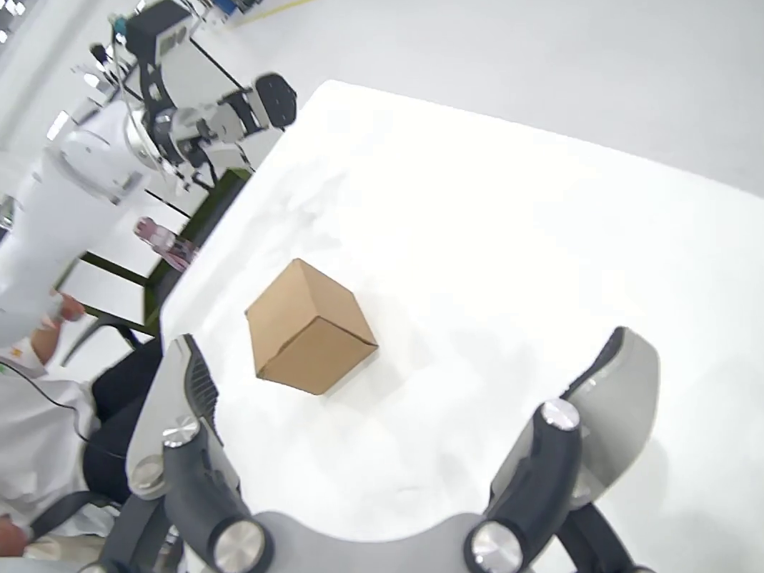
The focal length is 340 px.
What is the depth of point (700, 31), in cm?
88.9
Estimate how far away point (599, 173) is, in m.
0.256
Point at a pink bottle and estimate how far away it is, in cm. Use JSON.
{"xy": [178, 252], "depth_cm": 106.1}
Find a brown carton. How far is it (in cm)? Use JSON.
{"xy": [311, 334], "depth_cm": 27.9}
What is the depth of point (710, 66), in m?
0.836
